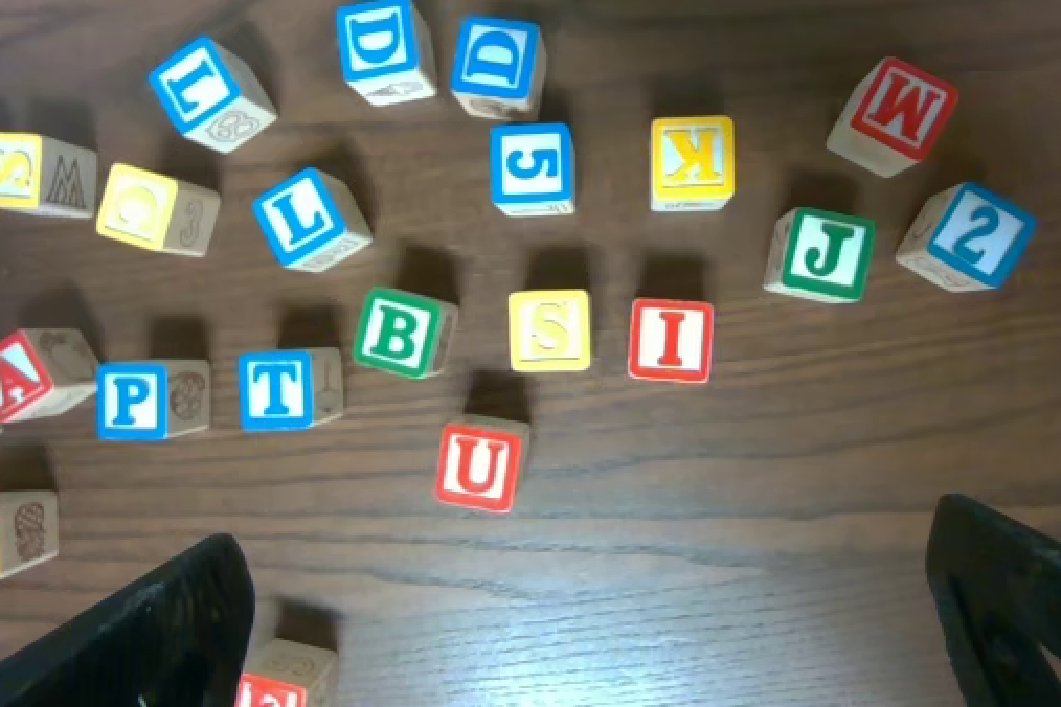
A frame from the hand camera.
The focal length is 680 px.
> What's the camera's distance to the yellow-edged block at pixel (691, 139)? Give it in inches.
It's 9.9in away.
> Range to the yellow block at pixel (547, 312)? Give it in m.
About 0.256m from the camera.
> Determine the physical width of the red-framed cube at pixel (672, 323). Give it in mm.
roughly 30mm
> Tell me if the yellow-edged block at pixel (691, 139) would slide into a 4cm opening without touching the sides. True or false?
True.
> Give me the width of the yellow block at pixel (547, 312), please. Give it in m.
Best guess: 0.029m.
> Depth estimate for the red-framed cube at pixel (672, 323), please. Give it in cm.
It's 25.2cm away.
